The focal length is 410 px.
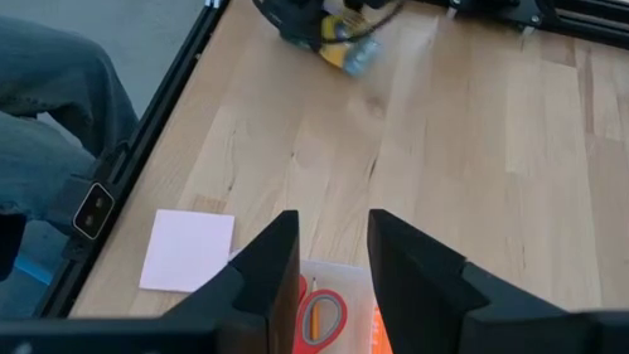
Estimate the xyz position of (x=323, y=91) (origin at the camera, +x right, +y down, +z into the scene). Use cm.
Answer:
(1.0, -10.4, 49.1)

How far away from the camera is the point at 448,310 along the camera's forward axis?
0.210ft

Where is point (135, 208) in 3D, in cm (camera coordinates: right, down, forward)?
(-18.0, 3.1, 40.4)

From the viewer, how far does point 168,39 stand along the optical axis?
1462 millimetres

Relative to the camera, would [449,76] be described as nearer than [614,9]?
Yes

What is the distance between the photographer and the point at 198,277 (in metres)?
0.37

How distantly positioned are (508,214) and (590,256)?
3.45 inches

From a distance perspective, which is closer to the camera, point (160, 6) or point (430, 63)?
point (430, 63)

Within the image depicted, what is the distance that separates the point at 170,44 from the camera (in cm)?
144.9

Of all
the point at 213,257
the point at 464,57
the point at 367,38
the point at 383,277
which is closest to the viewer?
the point at 383,277

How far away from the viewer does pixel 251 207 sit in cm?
41.5

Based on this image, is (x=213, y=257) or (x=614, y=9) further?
(x=614, y=9)

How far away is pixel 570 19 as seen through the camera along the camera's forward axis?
1.857ft

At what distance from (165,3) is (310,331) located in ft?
5.08

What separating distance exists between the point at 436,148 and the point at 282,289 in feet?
1.42

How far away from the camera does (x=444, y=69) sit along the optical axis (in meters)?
0.52

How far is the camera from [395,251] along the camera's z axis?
86 millimetres

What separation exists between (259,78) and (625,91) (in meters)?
0.48

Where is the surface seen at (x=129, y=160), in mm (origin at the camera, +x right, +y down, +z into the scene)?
(-195, -17, 421)

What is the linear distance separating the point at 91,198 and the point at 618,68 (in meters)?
0.66

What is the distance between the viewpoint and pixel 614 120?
510 millimetres

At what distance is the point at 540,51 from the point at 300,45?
1.077 feet

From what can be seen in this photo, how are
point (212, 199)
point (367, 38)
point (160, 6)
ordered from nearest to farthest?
point (212, 199)
point (367, 38)
point (160, 6)
